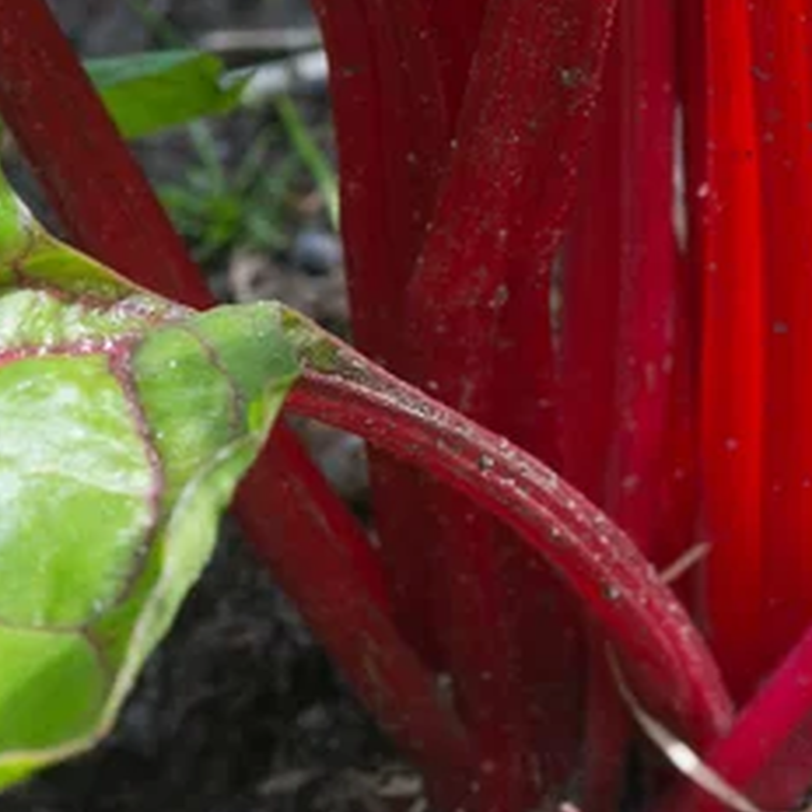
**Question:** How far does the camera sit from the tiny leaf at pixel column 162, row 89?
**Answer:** 55.3 cm.

